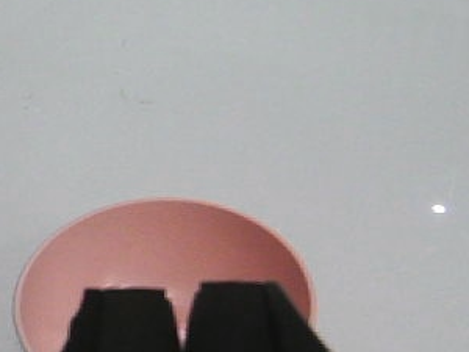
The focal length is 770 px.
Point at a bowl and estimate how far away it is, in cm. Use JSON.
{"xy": [166, 244], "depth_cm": 41.1}
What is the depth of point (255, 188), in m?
0.510
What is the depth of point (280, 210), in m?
0.489
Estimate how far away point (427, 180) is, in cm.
51.7
